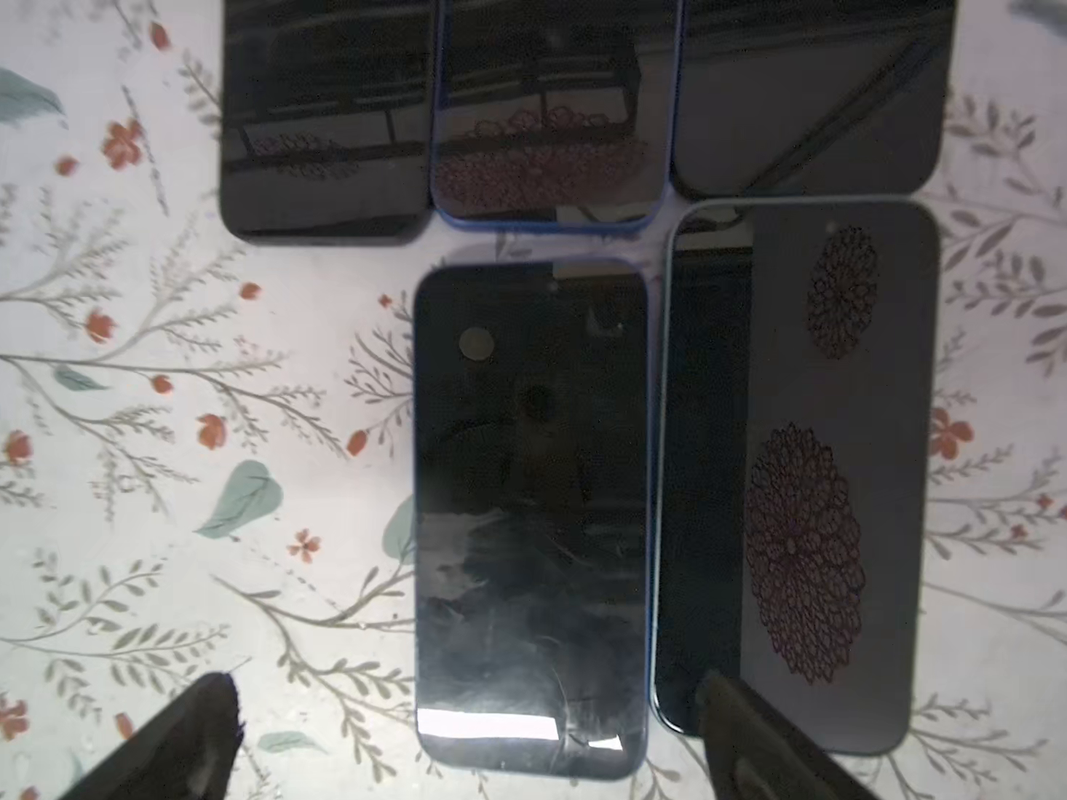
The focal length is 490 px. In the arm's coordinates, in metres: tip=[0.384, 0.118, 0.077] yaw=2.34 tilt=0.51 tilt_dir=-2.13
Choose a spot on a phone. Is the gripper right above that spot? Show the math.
Phone: pixel (531, 371)
Where the gripper would land: (498, 606)
Offset right in the picture ~ 0.010 m
Offset up in the picture ~ 0.068 m
Picture right, in the arm's axes = (cos(yaw), sin(yaw)) = (cos(2.34), sin(2.34)) = (-0.696, 0.718)
Picture up, in the arm's axes = (-sin(yaw), cos(yaw)) = (-0.718, -0.696)
Move = offset right * picture right + offset up * picture up = 0.010 * (-0.696, 0.718) + 0.068 * (-0.718, -0.696) = (-0.056, -0.040) m
Target = tip + move = (0.384, 0.118) + (-0.056, -0.040) = (0.328, 0.078) m
Distance to move = sqrt((-0.056)**2 + (-0.040)**2) = 0.069 m
Lined up (within 0.02 m)? 0.069 >= 0.02, so no
